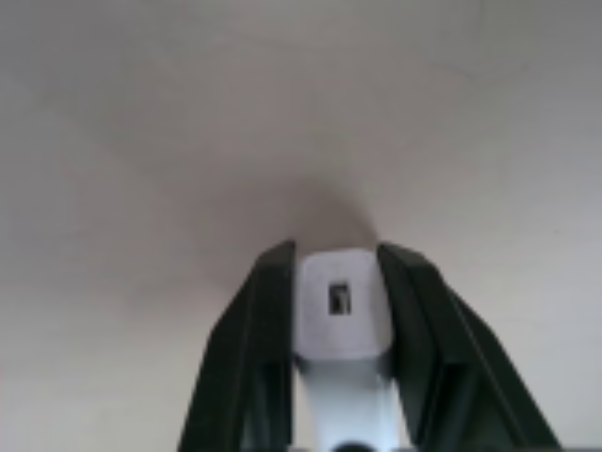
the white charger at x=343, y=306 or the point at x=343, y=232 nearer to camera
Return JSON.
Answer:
{"value": "white charger at x=343, y=306"}
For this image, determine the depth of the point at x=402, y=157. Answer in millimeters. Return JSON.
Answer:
{"value_mm": 97}
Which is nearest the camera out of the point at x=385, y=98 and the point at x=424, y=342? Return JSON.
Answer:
{"value": "point at x=424, y=342"}
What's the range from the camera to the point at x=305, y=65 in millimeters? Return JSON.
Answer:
{"value_mm": 84}
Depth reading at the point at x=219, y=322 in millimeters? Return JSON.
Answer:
{"value_mm": 71}
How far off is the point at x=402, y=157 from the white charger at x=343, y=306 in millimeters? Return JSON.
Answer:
{"value_mm": 42}
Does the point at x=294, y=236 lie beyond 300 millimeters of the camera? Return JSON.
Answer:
{"value": false}
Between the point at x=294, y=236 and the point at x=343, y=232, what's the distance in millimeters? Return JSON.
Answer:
{"value_mm": 14}
